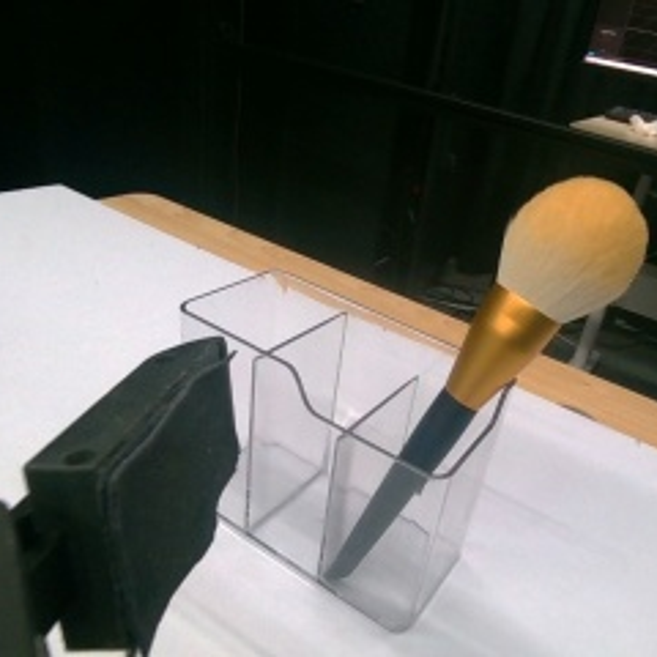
Prompt: If the shiny gold ferrule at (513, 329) were slid sideways to the farther side edge of the photo, which edge would it reach, right or left?
A: left
B: right
Response: A: left

Prompt: Would the shiny gold ferrule sit on the left once the photo is rotated through 180 degrees?
A: yes
B: no
Response: A: yes

